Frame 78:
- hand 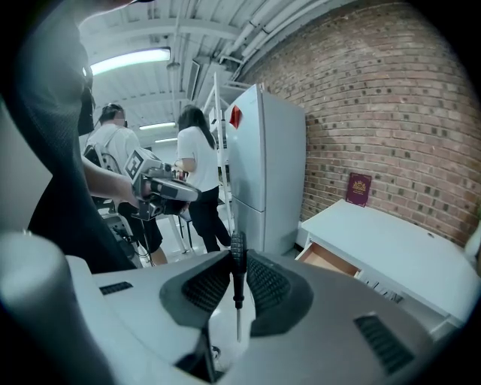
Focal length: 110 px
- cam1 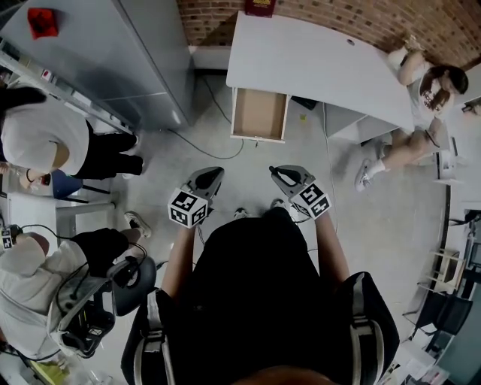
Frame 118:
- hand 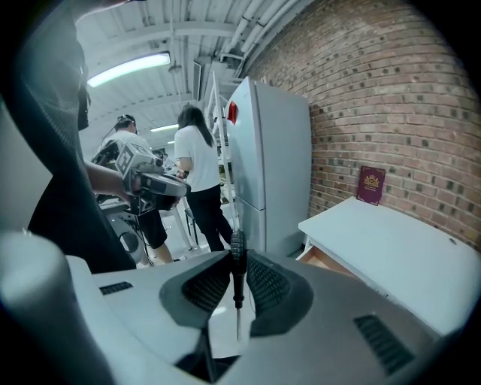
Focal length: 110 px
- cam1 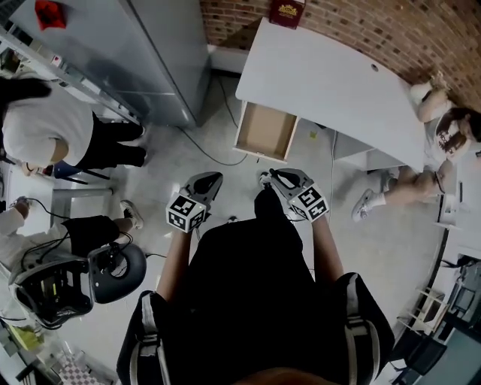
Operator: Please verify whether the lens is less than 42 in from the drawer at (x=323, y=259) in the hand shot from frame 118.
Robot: yes
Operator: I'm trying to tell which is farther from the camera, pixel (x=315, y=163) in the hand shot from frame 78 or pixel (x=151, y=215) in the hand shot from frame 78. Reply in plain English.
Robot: Farther: pixel (x=315, y=163) in the hand shot from frame 78
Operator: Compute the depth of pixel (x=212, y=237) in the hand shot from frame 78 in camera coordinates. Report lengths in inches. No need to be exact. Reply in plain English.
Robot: Depth: 41 in.
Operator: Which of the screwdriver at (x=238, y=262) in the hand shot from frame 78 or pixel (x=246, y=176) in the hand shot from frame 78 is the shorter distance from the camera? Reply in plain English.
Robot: That would be the screwdriver at (x=238, y=262) in the hand shot from frame 78.
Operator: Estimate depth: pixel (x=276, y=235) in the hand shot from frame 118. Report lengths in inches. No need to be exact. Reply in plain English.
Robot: It's roughly 35 in from the lens.
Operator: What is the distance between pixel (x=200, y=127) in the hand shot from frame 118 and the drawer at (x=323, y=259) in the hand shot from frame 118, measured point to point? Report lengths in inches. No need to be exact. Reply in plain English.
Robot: roughly 44 in
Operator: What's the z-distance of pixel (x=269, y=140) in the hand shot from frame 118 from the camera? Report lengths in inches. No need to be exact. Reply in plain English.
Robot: Roughly 26 in.
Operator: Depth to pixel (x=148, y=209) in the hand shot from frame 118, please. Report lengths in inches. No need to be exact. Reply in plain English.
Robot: Somewhere near 10 in.
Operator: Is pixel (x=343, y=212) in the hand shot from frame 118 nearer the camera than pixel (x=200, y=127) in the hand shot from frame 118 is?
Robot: yes
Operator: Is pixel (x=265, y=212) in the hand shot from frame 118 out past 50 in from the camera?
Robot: no
